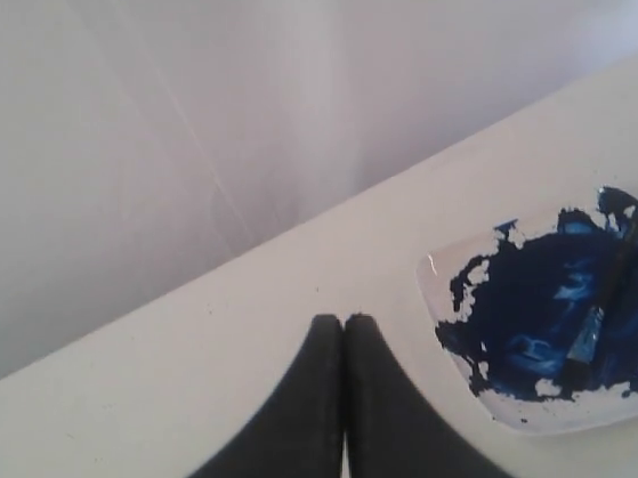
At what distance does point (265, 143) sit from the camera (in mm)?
741

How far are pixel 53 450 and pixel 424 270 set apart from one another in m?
0.408

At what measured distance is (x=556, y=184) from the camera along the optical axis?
66.4cm

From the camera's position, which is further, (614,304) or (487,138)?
(487,138)

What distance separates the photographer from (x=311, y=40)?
0.681 metres

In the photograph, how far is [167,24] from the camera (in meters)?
0.609

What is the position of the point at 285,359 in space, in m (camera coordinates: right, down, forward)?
(-0.033, 0.121, 0.574)

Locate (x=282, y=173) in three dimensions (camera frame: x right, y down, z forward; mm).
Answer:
(-51, -90, 775)

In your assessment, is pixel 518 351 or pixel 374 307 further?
pixel 374 307

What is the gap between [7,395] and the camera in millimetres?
671

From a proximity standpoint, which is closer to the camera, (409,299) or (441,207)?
(409,299)

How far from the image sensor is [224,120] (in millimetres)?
701

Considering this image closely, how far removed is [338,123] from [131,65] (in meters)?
0.276

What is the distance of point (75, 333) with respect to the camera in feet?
2.555

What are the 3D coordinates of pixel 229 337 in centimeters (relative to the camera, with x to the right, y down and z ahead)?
(-9.7, 10.7, 62.7)

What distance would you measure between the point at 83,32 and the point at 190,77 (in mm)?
118

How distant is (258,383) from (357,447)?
1.639 ft

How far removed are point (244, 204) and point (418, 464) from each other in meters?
0.722

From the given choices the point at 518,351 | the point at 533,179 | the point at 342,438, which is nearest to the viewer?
the point at 342,438

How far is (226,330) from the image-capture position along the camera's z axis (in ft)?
2.099

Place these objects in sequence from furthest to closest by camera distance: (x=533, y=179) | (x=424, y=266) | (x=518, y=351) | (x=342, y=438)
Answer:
1. (x=533, y=179)
2. (x=424, y=266)
3. (x=518, y=351)
4. (x=342, y=438)

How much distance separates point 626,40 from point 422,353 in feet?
2.117

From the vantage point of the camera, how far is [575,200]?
23.54 inches
